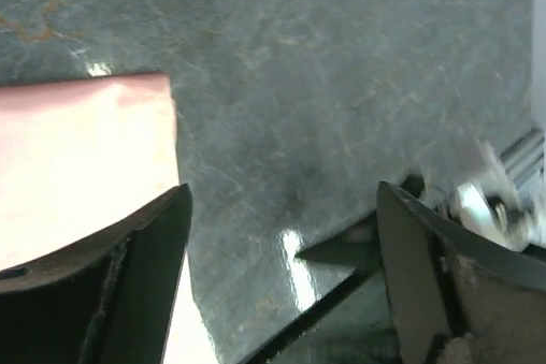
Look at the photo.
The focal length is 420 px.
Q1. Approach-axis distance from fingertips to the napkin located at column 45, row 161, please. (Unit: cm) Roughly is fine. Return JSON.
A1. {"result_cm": 6}

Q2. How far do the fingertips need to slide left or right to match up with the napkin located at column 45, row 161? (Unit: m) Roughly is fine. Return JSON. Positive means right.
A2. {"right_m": -0.14}

